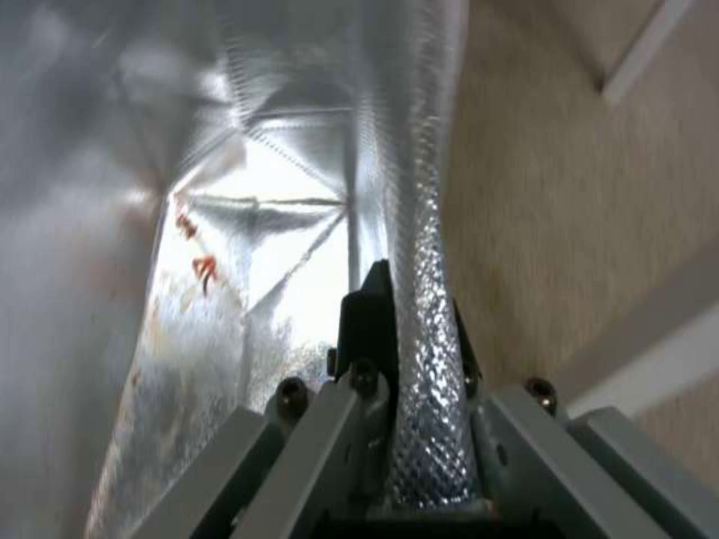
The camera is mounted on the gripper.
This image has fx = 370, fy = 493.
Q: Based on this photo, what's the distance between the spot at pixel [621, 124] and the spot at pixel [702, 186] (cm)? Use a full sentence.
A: As the crow flies, the spot at pixel [621, 124] to the spot at pixel [702, 186] is 13 cm.
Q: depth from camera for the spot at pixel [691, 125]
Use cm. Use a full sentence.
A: Relative to the camera, the spot at pixel [691, 125] sits at a depth of 61 cm.
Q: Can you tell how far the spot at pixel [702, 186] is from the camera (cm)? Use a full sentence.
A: The spot at pixel [702, 186] is at a depth of 54 cm.
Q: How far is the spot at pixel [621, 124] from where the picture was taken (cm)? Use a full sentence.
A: Looking through the camera, the spot at pixel [621, 124] is about 57 cm away.
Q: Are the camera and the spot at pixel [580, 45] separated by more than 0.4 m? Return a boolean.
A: true
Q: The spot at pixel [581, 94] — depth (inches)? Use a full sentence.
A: In camera coordinates, the spot at pixel [581, 94] has a depth of 23 in.
